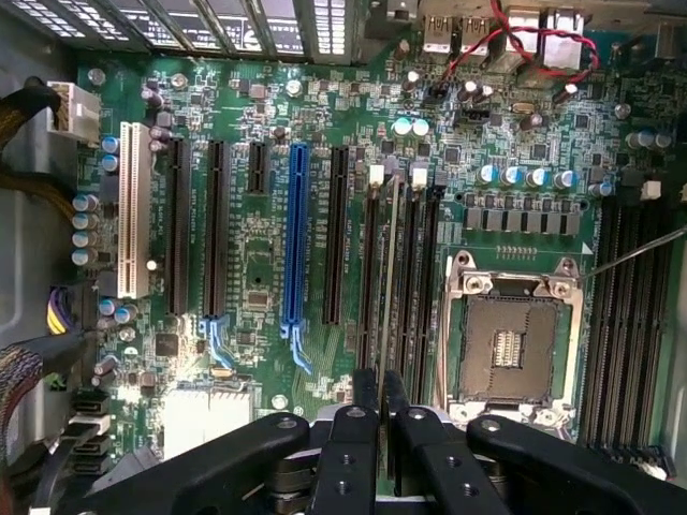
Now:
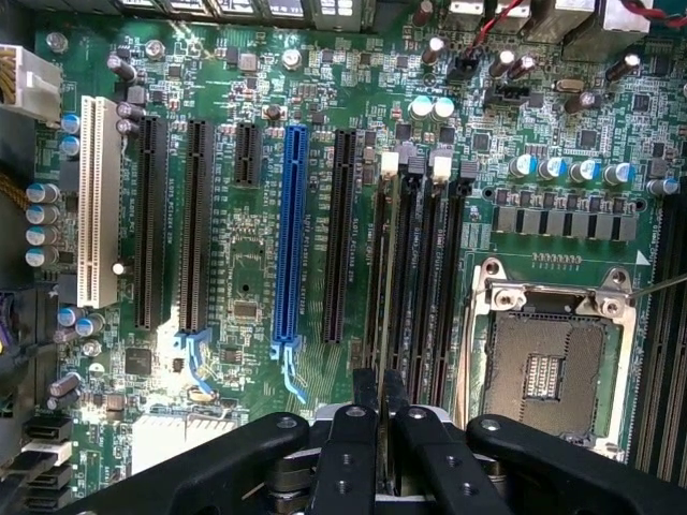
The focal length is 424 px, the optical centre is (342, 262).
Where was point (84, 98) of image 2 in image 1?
[122, 123]
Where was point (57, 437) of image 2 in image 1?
[99, 410]
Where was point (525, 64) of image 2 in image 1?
[485, 92]
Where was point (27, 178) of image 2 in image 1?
[71, 190]
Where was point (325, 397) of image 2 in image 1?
[327, 371]
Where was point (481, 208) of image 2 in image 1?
[453, 210]
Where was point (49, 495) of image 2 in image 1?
[93, 460]
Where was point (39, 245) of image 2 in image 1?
[83, 246]
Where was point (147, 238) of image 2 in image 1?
[176, 239]
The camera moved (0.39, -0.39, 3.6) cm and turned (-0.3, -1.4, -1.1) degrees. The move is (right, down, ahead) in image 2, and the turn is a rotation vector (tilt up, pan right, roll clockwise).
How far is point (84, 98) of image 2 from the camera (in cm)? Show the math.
In image 1: (122, 123)
Lens distortion: small
With the camera's turn undone = (122, 123) rotated by (0.3, 1.4, 1.1) degrees = (137, 118)
Parallax in x = 137 − 84 = 53 px
Pixels from centre = 137 − 342 = -205 px
Depth = (focal length × move right − pixels from centre × move ahead) ÷ parallax = (424 × 0.39 − (-205) × 3.6) ÷ 53 = (165.36 − (-738)) ÷ 53 = 903.36 ÷ 53 = 17.0 cm
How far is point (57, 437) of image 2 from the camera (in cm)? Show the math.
In image 1: (99, 410)
Lens distortion: small
With the camera's turn undone = (99, 410) rotated by (0.3, 1.4, 1.1) degrees = (110, 401)
Parallax in x = 110 − 57 = 53 px
Pixels from centre = 110 − 342 = -232 px
Depth = (focal length × move right − pixels from centre × move ahead) ÷ parallax = (424 × 0.39 − (-232) × 3.6) ÷ 53 = (165.36 − (-835.2)) ÷ 53 = 1000.56 ÷ 53 = 18.9 cm
